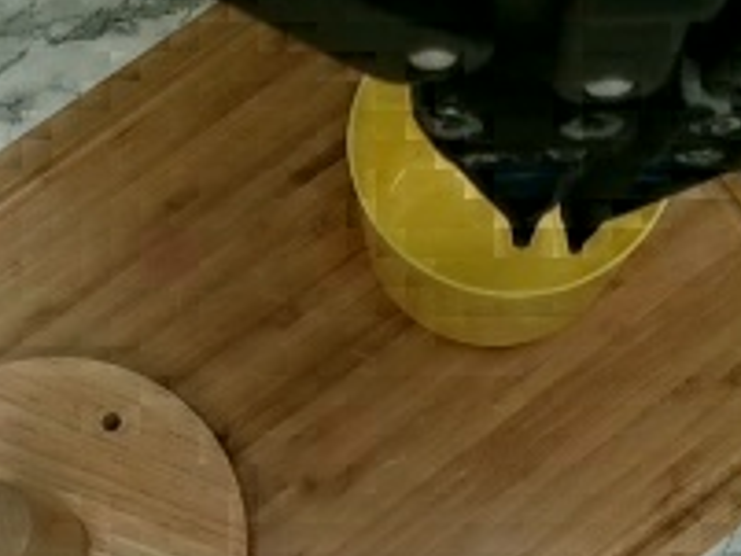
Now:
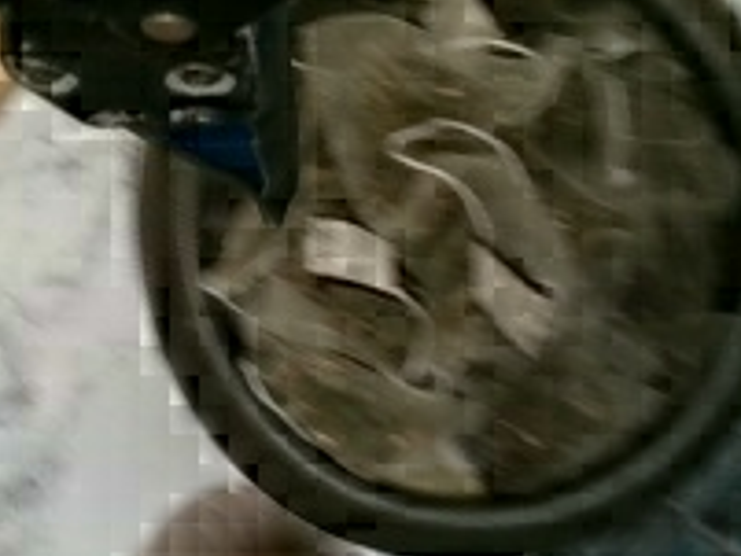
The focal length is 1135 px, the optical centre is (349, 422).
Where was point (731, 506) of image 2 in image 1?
out of view
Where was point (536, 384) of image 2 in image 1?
out of view
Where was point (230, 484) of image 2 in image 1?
out of view
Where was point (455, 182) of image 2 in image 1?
out of view
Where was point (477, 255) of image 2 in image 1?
out of view
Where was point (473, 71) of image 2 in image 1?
out of view
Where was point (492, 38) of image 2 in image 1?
out of view
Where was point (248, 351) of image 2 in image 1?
out of view
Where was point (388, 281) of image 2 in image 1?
out of view
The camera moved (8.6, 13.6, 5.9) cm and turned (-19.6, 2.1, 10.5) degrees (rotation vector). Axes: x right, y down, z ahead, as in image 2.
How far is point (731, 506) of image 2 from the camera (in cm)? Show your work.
Match in image 1: out of view, so can't triangulate
Depth by eye ≈ 34.1 cm
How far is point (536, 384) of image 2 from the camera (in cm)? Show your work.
Match in image 1: out of view, so can't triangulate
Depth by eye ≈ 25.5 cm
